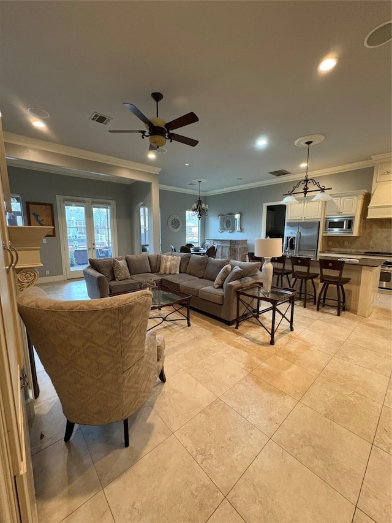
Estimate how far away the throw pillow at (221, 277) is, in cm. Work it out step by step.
Opposite edges: (229, 263), (215, 288)
Actual size: about 44.9 cm
Size in the image = sqrt((229 - 215)^2 + (288 - 263)^2) = 29 px
Focal length: about 210 px
Depth = focal length * actual size / size in the image = 210 * 44.9 / 29 = 325.1 cm
